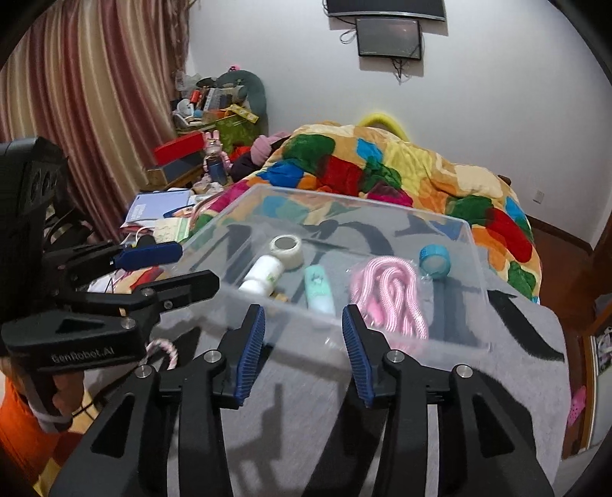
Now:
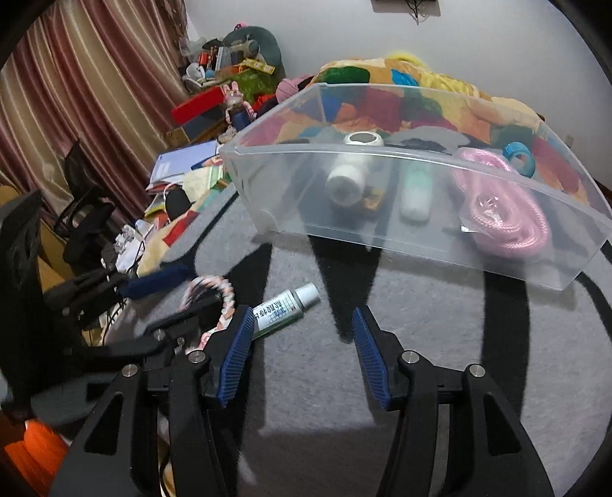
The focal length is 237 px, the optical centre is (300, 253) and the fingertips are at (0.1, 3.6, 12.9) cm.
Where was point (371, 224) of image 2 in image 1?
[272, 324]
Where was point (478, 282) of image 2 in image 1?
[345, 381]
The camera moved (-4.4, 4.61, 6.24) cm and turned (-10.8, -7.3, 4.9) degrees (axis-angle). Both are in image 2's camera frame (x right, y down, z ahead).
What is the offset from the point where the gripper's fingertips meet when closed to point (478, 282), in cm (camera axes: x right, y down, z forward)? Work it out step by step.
In image 1: (345, 381)
Lens distortion: too large to triangulate
Depth by eye ≈ 11.5 cm
Right of the camera ≈ 11.0 cm
Down from the camera ≈ 1.8 cm
From the fingertips = (right, down, depth) − fingertips = (11.0, 1.8, 11.5) − (0.1, 3.6, 12.9) = (10.9, -1.8, -1.4) cm
Between the fingers? no
